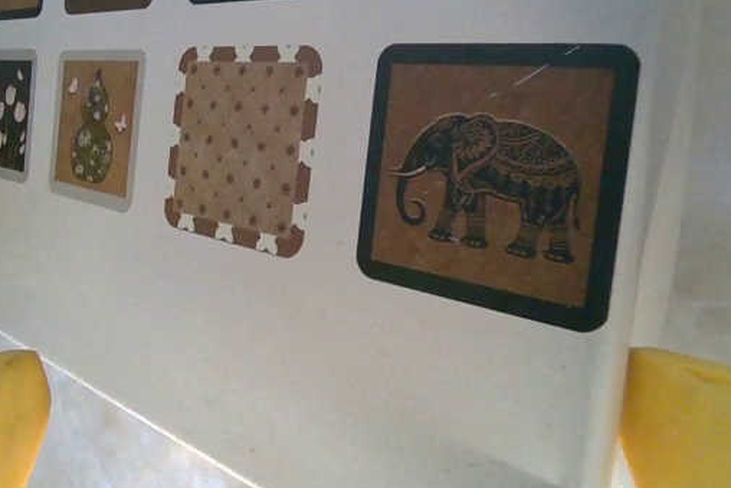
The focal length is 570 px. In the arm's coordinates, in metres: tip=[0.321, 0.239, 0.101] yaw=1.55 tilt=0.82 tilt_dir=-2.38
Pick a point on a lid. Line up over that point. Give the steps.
Lid: pixel (295, 303)
Spot straight below the gripper: (343, 372)
Offset right in the picture ≈ -0.010 m
Offset up in the picture ≈ 0.011 m
Picture right, in the arm's axes = (cos(yaw), sin(yaw)) = (cos(1.55), sin(1.55)) = (0.021, 1.000)
Picture up, in the arm's axes = (-sin(yaw), cos(yaw)) = (-1.000, 0.021)
Move = offset right × picture right + offset up × picture up = -0.010 × (0.021, 1.000) + 0.011 × (-1.000, 0.021) = (-0.011, -0.010) m
New position = tip + move = (0.321, 0.239) + (-0.011, -0.010) = (0.310, 0.229) m
Distance to move = √((-0.011)² + (-0.010)²) = 0.015 m
Already lined up (within 0.02 m)? 0.015 < 0.02, so yes
